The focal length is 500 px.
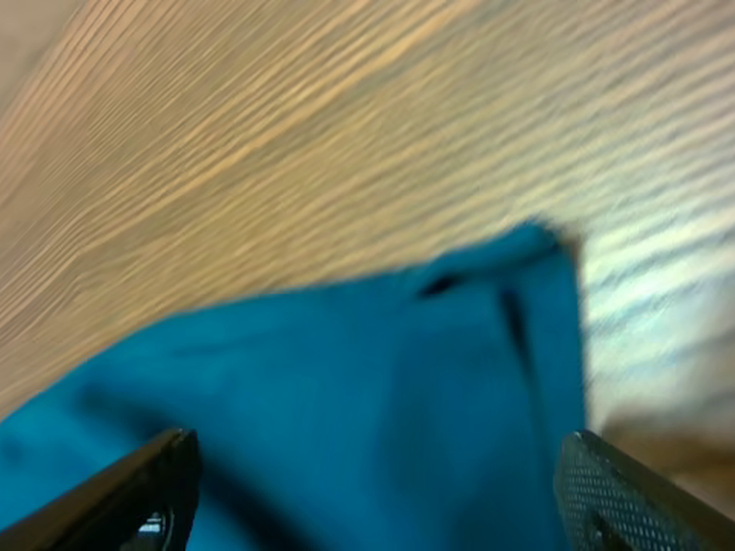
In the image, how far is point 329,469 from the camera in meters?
0.155

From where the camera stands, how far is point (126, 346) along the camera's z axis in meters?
0.225

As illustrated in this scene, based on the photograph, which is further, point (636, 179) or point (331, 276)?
point (331, 276)

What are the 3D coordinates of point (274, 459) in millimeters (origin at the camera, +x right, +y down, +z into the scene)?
(-31, 63, 169)

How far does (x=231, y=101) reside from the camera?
0.667ft

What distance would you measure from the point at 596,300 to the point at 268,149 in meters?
0.128

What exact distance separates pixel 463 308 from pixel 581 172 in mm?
46

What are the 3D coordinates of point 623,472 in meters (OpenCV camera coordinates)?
(0.038, 0.029, 0.072)

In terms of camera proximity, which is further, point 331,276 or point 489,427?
point 331,276

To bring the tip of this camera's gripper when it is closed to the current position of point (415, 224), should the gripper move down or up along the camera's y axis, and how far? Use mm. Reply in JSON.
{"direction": "up", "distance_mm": 50}

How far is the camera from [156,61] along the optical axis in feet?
0.786

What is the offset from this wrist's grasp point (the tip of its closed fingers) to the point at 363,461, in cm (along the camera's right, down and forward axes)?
(-0.3, 2.1, 5.3)

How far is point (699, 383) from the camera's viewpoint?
0.342 ft

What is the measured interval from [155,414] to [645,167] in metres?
0.197

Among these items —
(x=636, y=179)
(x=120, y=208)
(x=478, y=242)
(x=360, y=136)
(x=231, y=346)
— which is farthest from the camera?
(x=120, y=208)

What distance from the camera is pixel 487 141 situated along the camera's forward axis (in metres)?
0.137

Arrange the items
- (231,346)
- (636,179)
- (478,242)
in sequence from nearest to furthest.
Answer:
1. (636,179)
2. (478,242)
3. (231,346)

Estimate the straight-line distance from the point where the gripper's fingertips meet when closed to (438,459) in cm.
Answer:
4.6

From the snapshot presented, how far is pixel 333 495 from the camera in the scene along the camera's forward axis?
154 millimetres

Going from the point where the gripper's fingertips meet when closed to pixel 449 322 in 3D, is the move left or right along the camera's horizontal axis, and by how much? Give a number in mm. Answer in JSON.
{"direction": "right", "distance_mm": 21}

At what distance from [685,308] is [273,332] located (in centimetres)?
12.4

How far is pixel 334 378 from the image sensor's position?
158 mm

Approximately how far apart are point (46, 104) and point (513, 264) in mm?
314

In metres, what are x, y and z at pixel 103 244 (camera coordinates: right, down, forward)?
(-0.133, -0.016, 0.252)

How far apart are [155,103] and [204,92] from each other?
38mm

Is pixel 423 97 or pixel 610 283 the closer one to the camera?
pixel 610 283

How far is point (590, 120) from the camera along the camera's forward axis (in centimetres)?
12.2
